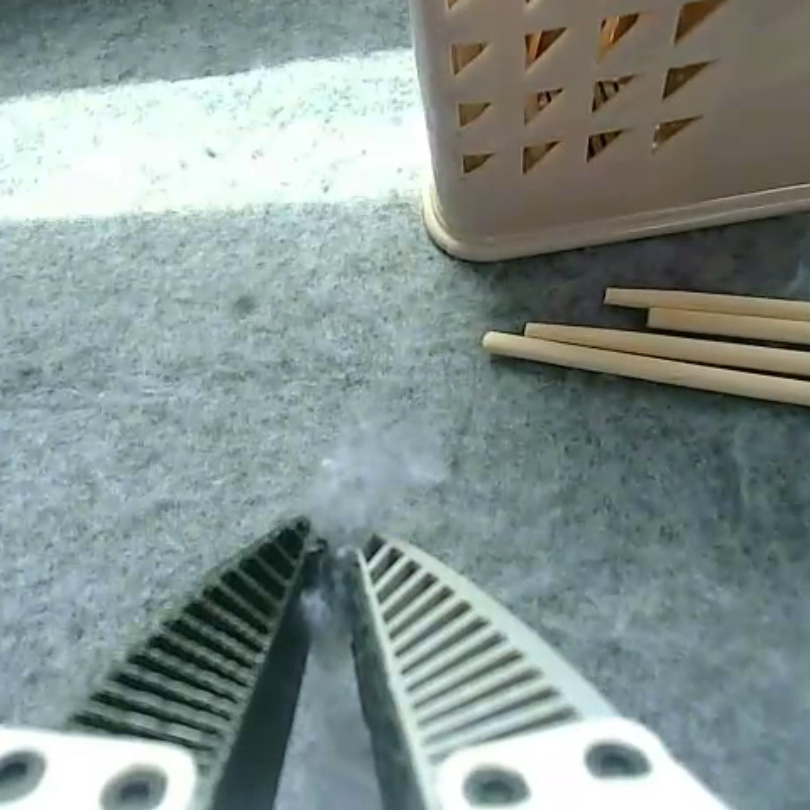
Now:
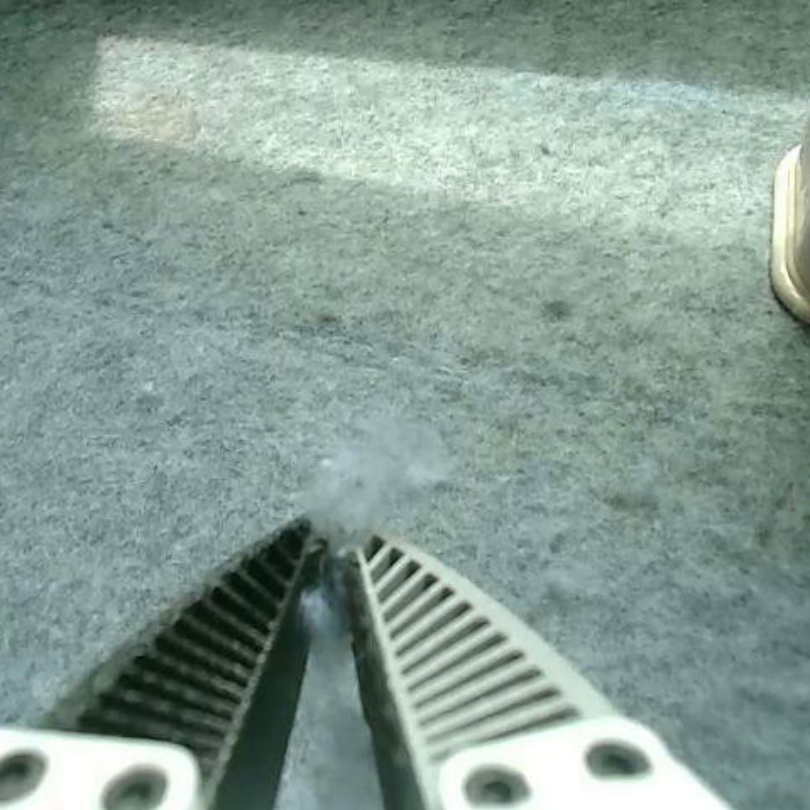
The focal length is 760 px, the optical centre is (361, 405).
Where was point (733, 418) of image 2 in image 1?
[413, 364]
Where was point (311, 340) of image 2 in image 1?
[15, 399]
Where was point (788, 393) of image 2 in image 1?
[457, 327]
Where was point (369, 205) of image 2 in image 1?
[51, 247]
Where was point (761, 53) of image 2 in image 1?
[388, 18]
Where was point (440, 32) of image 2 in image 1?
[95, 58]
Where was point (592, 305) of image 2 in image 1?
[275, 292]
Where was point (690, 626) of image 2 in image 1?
hidden
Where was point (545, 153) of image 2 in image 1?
[211, 156]
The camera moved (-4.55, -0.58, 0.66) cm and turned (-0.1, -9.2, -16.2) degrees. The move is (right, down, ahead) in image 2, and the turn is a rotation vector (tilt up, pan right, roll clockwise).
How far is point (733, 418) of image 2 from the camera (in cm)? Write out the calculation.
Match in image 1: (413, 364)
Lens distortion: small
Corrected for the turn = (413, 364) rotated by (0.1, 9.2, 16.2) degrees = (546, 396)
Shift in x = 546 - 733 = -187 px
Pixels from centre = 546 - 361 = 185 px
Depth = (focal length × move right - pixels from centre × move ahead) / shift = (760 × (-4.55) - 185 × 0.66) / (-187) = (-3458 - 122.1) / (-187) = -3580.1 / (-187) = 19.1 cm
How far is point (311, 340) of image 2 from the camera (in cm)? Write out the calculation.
Match in image 1: (15, 399)
Lens distortion: small
Corrected for the turn = (15, 399) rotated by (0.1, 9.2, 16.2) degrees = (166, 324)
Shift in x = 166 - 311 = -145 px
Pixels from centre = 166 - 361 = -195 px
Depth = (focal length × move right - pixels from centre × move ahead) / shift = (760 × (-4.55) - (-195) × 0.66) / (-145) = (-3458 - (-128.7)) / (-145) = -3329.3 / (-145) = 23.0 cm
